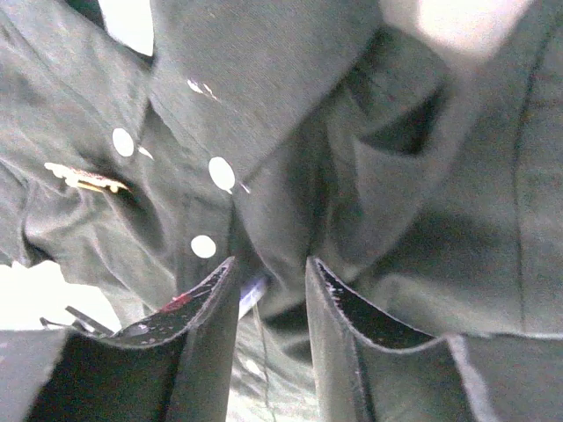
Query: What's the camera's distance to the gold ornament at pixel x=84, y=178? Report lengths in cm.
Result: Somewhere near 21.0 cm.
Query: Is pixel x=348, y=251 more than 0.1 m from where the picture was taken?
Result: Yes
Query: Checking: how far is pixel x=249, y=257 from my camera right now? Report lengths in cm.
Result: About 18.0 cm from the camera.
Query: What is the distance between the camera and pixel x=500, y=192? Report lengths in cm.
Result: Its depth is about 10.8 cm.
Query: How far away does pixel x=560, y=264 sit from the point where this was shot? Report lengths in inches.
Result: It's 4.4 in away.
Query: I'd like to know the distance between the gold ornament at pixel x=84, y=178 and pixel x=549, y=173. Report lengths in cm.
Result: Straight line: 22.8 cm.
